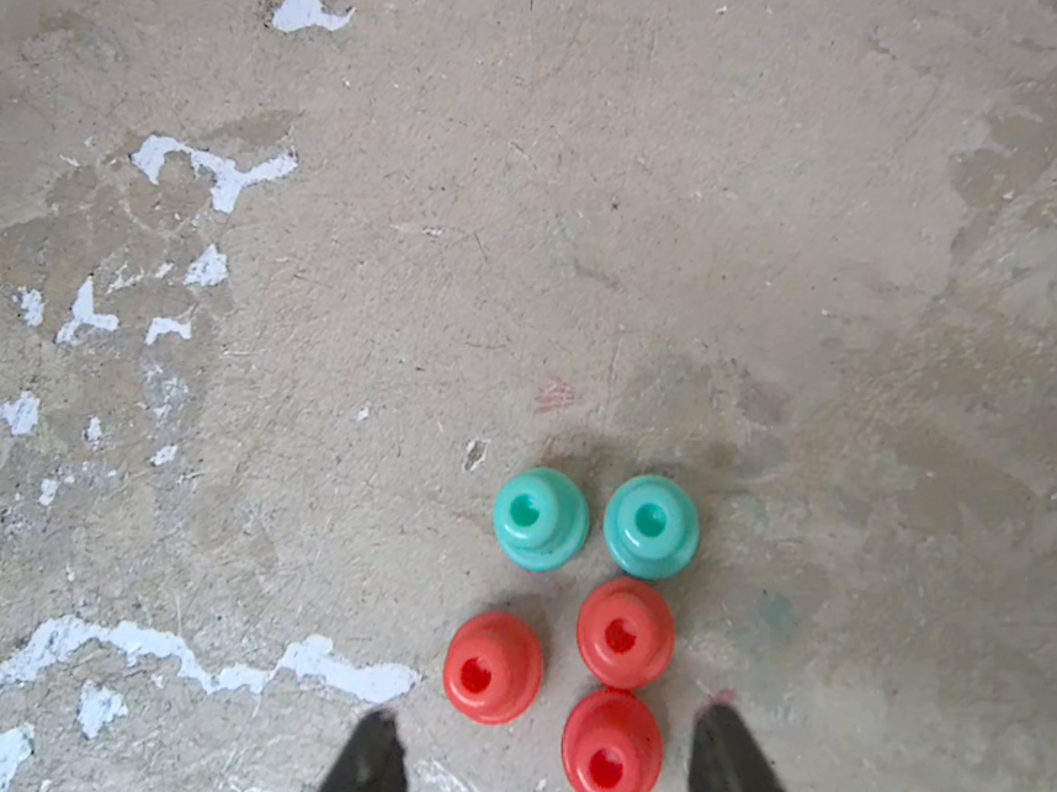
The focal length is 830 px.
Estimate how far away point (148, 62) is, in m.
0.312
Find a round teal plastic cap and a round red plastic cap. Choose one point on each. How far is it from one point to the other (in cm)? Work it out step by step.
Round teal plastic cap: pixel (648, 519), depth ≈ 21.1 cm
Round red plastic cap: pixel (492, 652), depth ≈ 20.1 cm
Offset in the image plane ≈ 4.8 cm
Depth offset = 21.1 - 20.1 = 1.0 cm
Straight-line distance = √(offset in the image plane² + depth offset²) = √(4.8² + 1.0²) = 4.9 cm
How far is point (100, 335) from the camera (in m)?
0.280
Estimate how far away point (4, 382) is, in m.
0.279
